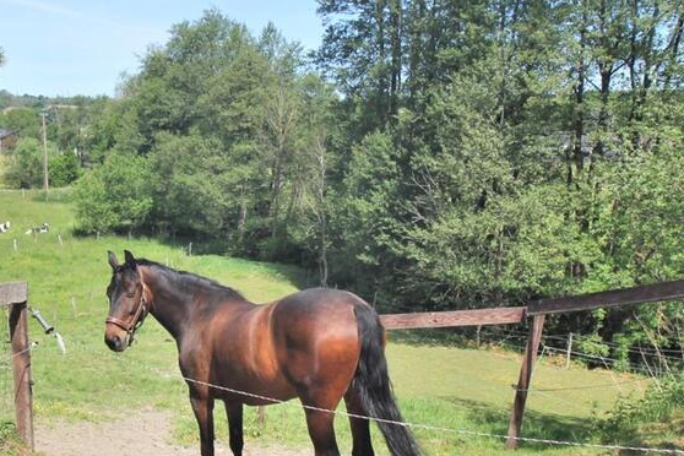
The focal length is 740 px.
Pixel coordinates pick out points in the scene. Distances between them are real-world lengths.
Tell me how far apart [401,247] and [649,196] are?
520 inches

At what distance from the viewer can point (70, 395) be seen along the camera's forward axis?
10.5 metres

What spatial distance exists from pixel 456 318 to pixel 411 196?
24.1 metres

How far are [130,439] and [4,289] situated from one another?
3.43 meters

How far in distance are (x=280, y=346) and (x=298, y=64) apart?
4602 centimetres

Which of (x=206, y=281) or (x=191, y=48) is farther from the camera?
(x=191, y=48)

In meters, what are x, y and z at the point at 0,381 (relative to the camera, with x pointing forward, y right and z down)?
(7.48, -3.73, 1.67)

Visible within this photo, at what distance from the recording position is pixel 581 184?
29.2 meters

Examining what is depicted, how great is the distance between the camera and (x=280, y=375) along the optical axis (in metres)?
5.73

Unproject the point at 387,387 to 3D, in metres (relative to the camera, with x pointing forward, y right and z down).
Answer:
(5.55, 0.31, 1.21)

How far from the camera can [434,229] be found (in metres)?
29.5

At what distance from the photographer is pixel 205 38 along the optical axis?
65.3m

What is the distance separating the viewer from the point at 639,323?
1737 centimetres

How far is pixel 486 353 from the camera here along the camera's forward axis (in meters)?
25.5

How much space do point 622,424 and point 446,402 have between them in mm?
7040

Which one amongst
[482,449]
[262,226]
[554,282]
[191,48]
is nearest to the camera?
[482,449]

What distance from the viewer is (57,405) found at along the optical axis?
376 inches

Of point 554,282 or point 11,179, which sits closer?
point 554,282

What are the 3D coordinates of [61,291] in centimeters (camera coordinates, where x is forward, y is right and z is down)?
(2218, -886, 199)

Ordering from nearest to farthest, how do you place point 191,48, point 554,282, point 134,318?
1. point 134,318
2. point 554,282
3. point 191,48

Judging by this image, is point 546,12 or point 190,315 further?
point 546,12

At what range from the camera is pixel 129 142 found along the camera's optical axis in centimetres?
6536

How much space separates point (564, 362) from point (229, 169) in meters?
31.6
